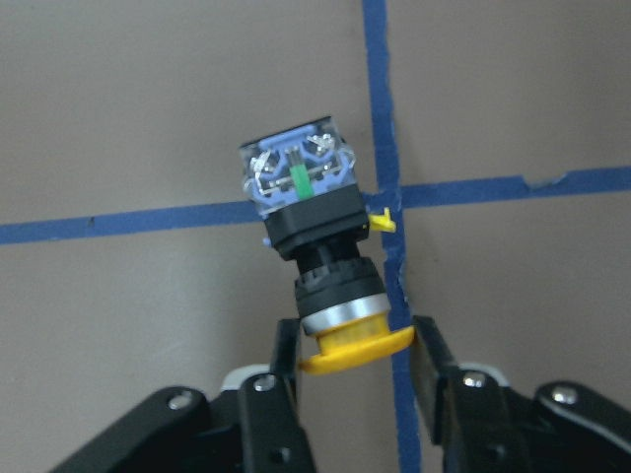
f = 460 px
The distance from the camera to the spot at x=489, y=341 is 18 cm.
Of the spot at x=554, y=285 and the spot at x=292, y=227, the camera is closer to the spot at x=292, y=227.
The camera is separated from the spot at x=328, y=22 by 19 cm.
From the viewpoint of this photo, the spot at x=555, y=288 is 18 cm away.
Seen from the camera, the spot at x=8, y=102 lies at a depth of 21 cm.
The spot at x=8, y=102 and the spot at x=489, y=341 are 23 cm apart.
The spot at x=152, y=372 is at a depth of 20 cm.
